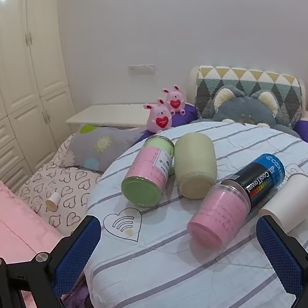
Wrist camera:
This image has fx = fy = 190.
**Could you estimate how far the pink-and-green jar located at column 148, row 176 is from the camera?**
27.8 cm

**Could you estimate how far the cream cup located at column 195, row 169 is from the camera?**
29.3 cm

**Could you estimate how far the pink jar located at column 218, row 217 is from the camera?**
21.7 cm

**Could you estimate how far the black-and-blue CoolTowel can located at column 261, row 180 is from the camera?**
26.2 cm

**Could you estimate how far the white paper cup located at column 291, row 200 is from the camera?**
22.1 cm

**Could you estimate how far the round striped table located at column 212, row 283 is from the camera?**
19.3 cm

